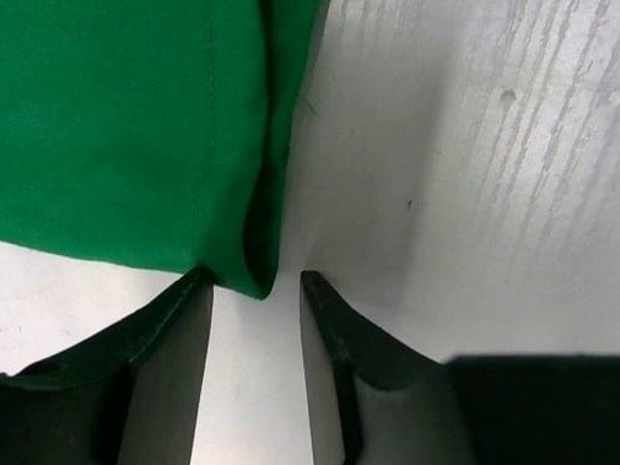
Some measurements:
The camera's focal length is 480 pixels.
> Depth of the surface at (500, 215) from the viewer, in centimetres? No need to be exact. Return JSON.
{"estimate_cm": 13}
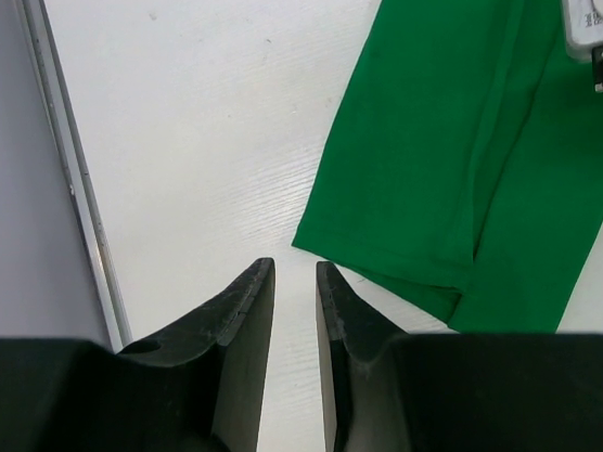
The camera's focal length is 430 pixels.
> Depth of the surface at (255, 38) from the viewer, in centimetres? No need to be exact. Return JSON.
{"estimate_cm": 37}
